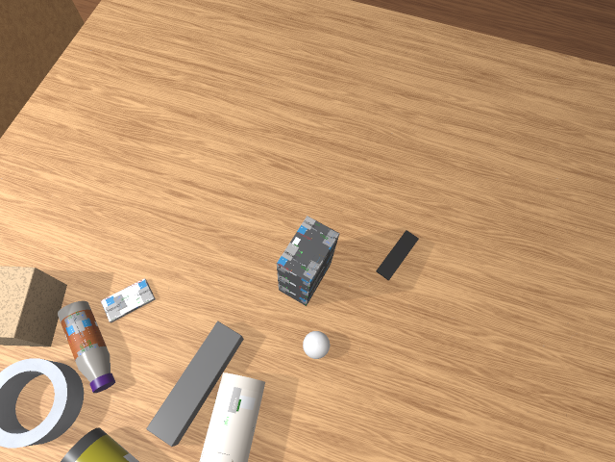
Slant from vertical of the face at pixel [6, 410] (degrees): 0°
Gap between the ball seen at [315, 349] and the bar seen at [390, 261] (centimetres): 13.7 cm
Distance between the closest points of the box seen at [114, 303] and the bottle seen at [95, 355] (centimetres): 1.6 cm
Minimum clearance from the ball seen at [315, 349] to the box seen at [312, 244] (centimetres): 4.3 cm
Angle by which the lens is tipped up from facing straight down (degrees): 23°
